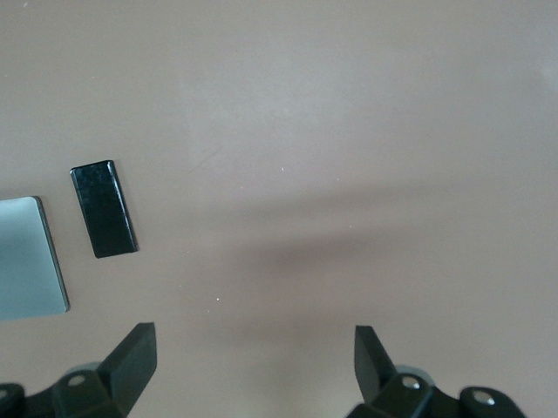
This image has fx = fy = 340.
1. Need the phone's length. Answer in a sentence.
I'd say 15.7 centimeters.
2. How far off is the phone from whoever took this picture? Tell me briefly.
About 55.9 centimeters from the camera.
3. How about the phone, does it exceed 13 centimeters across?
no
